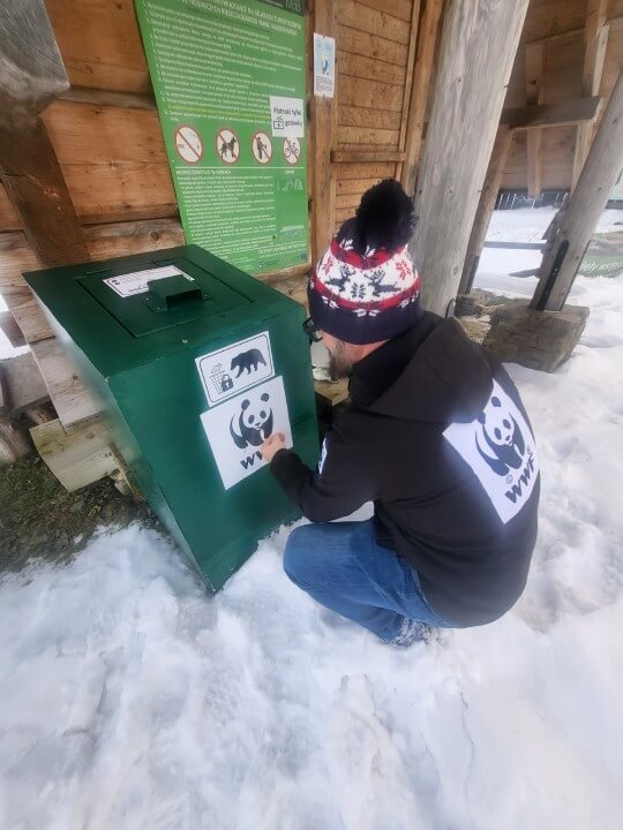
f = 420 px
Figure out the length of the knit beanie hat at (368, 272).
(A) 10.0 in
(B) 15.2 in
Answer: (B) 15.2 in
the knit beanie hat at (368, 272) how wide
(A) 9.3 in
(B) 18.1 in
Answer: (A) 9.3 in
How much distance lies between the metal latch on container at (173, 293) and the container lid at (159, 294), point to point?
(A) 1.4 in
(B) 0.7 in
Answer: (A) 1.4 in
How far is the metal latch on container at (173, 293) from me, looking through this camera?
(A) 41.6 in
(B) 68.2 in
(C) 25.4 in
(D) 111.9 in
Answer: (A) 41.6 in
